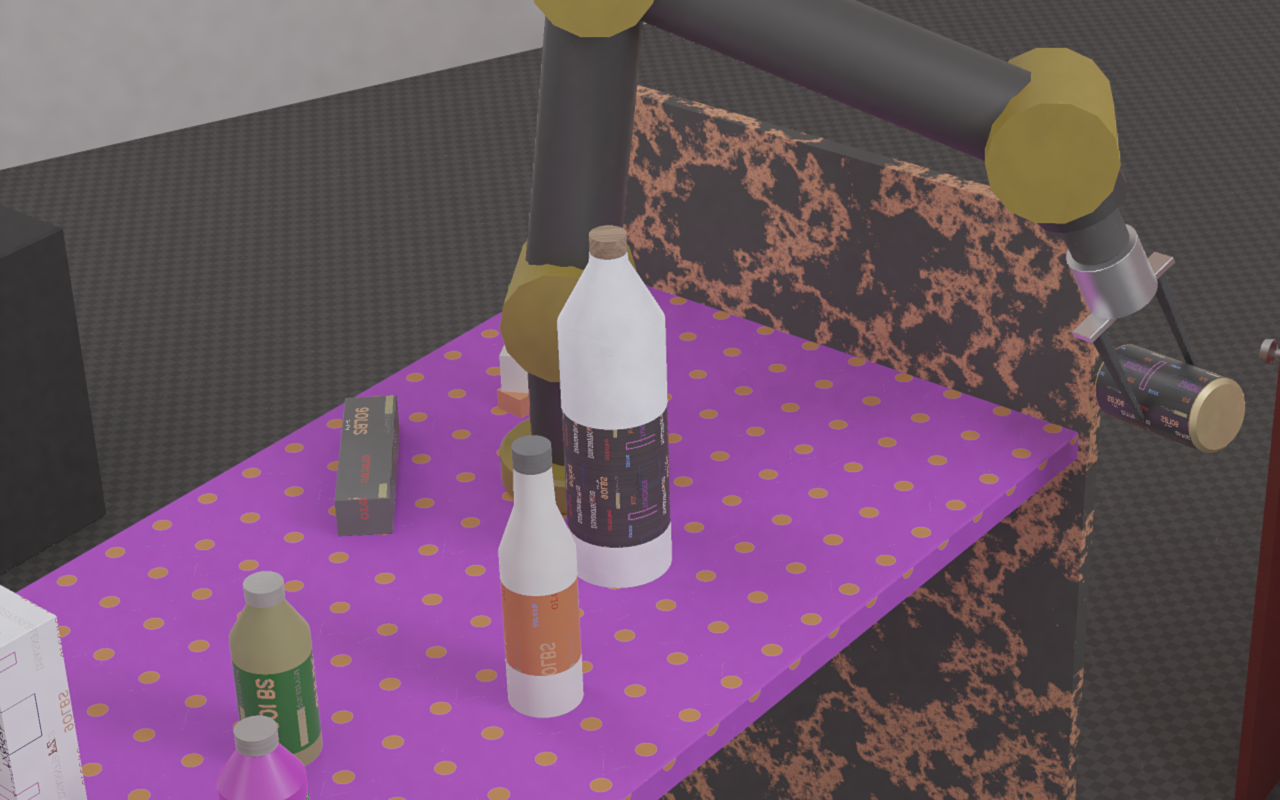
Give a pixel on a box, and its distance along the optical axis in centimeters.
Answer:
(367,466), 235.1 centimeters

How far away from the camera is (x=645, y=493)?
7.223 ft

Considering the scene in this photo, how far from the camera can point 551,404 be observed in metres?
2.32

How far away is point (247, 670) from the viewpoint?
1990 mm

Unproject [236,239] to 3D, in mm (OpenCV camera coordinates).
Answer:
(-677, -269, 4449)

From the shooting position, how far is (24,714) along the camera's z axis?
189.1cm

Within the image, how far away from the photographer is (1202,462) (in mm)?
3735

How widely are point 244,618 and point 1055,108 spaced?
2.411 feet

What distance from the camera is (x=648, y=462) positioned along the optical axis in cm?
218.9

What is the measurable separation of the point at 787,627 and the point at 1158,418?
0.37 m

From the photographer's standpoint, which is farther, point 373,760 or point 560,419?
point 560,419

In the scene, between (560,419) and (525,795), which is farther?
(560,419)

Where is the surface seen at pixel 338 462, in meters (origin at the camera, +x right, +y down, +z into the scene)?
(-0.268, 0.056, 2.360)

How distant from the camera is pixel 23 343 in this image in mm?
3480

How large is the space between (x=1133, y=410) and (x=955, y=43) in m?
0.37

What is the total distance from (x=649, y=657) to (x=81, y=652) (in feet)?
1.53

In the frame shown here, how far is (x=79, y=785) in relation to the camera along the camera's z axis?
77.03 inches
